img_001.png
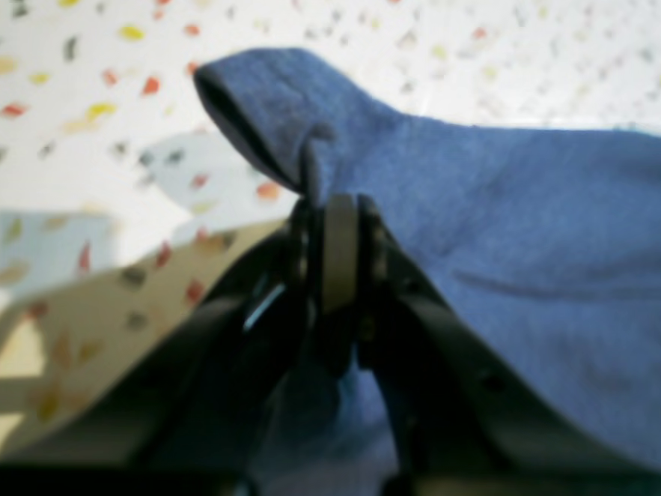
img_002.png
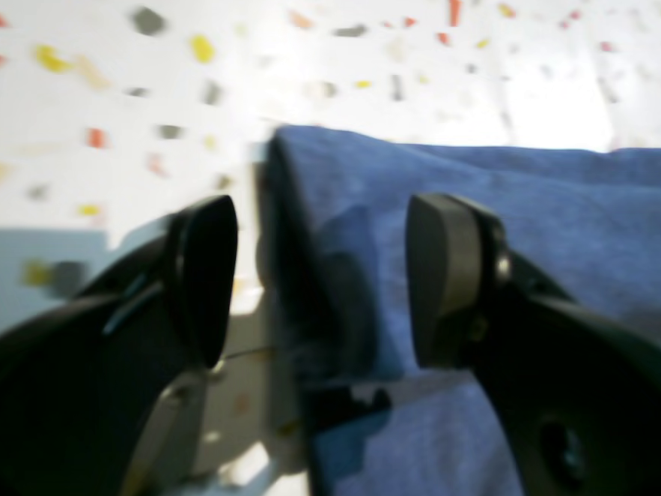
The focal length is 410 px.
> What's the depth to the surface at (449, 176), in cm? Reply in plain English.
Looking through the camera, the surface at (449, 176) is about 15.9 cm away.
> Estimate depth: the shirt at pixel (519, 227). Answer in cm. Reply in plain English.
Seen from the camera, the shirt at pixel (519, 227) lies at a depth of 17.4 cm.
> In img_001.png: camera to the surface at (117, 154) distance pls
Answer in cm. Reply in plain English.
Relative to the camera, the surface at (117, 154) sits at a depth of 19.8 cm.
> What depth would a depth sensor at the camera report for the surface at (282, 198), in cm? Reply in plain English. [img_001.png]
The z-distance from the camera to the surface at (282, 198) is 21.0 cm.
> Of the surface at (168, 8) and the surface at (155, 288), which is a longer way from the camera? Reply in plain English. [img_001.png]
Seen from the camera, of the surface at (168, 8) and the surface at (155, 288) the further one is the surface at (168, 8).
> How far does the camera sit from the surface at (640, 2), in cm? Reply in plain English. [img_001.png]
The z-distance from the camera to the surface at (640, 2) is 35.4 cm.
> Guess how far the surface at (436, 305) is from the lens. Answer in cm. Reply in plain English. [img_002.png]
From the lens, the surface at (436, 305) is about 8.7 cm away.
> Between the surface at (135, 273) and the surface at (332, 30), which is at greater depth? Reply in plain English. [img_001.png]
Of the surface at (135, 273) and the surface at (332, 30), the one farther from the camera is the surface at (332, 30).
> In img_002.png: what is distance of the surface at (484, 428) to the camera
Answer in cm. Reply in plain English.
The surface at (484, 428) sits 14.3 cm from the camera.
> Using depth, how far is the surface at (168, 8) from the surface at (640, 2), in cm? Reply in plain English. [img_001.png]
The vector from the surface at (168, 8) to the surface at (640, 2) has a length of 39.3 cm.
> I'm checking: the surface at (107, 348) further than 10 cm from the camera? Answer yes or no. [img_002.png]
No
